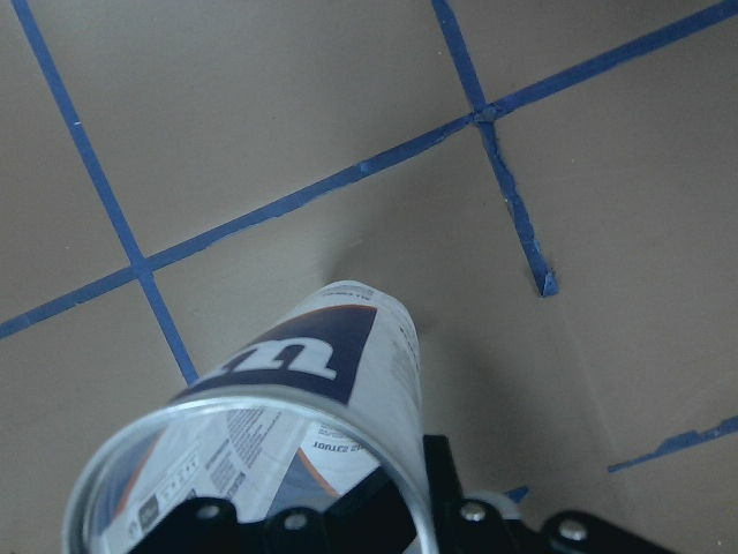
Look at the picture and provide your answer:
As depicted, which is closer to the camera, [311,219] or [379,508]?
[379,508]

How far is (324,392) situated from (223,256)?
0.235 m

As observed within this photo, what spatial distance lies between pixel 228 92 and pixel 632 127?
24.8cm

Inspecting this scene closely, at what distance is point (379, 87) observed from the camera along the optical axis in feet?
1.077

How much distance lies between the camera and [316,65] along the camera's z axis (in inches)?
13.00

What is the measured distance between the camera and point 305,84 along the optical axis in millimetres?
333

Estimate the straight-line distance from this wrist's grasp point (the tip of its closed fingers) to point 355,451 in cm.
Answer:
5.4

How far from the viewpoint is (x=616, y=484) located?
35.1 cm

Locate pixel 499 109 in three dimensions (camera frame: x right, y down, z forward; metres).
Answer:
(0.076, -0.101, 0.323)

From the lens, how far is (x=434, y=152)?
0.331 meters

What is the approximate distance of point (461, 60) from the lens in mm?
321

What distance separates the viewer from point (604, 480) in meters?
0.352

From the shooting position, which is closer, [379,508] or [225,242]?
[379,508]

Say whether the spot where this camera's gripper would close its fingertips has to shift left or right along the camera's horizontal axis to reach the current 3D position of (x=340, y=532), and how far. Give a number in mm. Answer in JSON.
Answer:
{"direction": "left", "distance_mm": 19}

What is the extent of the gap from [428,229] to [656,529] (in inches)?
9.89

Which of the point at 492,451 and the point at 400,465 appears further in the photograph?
the point at 492,451

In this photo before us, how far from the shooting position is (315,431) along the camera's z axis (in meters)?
0.207

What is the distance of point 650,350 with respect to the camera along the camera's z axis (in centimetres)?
33.5

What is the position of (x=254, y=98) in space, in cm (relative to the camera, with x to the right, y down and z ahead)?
(-7.6, -11.2, 33.8)

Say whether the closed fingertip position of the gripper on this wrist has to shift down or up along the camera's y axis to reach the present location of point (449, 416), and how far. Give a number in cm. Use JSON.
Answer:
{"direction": "down", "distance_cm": 3.5}

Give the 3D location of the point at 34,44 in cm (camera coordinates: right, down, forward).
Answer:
(-22.3, -15.2, 34.7)

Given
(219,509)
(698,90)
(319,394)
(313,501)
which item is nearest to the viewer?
(219,509)

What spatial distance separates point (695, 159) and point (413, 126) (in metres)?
0.169

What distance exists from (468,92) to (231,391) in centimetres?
24.9

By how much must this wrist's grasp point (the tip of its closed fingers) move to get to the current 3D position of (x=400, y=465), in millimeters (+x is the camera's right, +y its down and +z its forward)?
(-5, -13, -33)

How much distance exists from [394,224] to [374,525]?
0.245m

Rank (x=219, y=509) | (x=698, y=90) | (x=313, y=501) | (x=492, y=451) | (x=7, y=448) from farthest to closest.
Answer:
1. (x=7, y=448)
2. (x=492, y=451)
3. (x=698, y=90)
4. (x=313, y=501)
5. (x=219, y=509)
